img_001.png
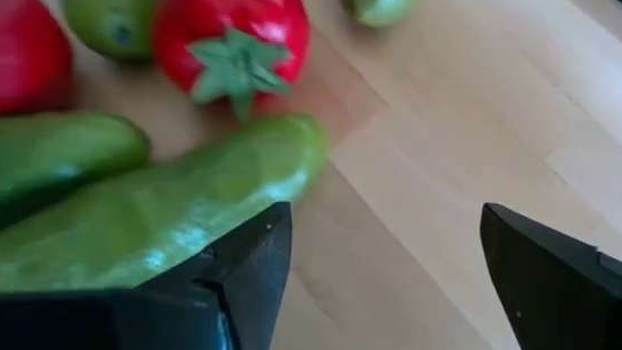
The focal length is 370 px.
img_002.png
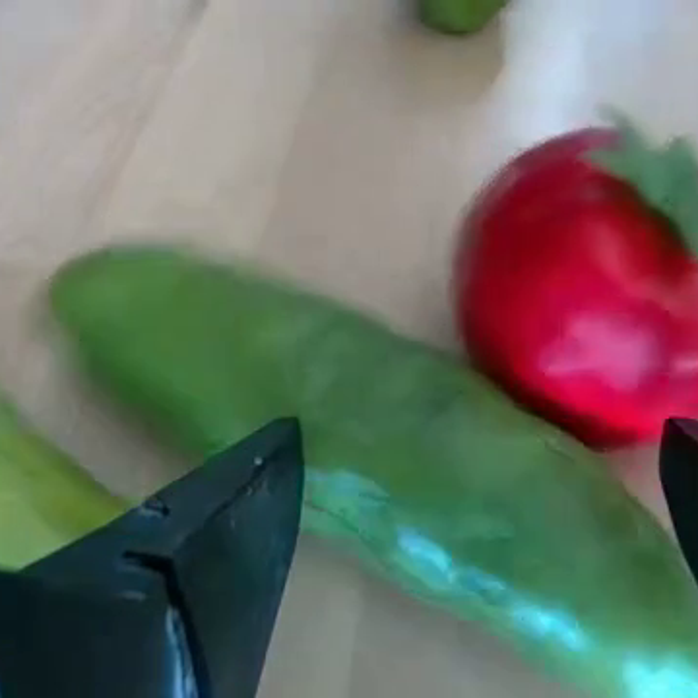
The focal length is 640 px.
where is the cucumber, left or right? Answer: right
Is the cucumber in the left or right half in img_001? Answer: left
